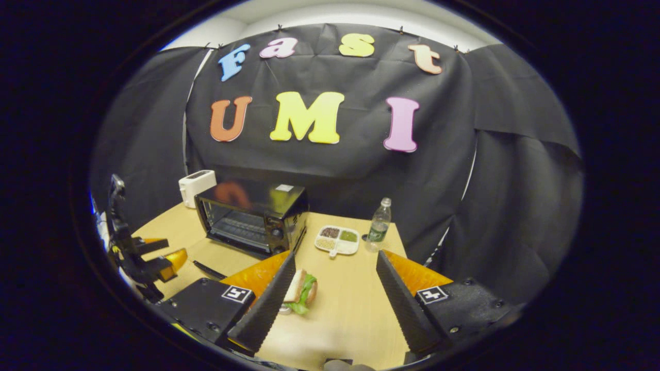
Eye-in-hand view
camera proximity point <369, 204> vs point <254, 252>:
point <254, 252>
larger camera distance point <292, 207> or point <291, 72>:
point <291, 72>
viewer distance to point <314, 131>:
0.711 m
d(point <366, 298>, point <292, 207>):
0.342 m
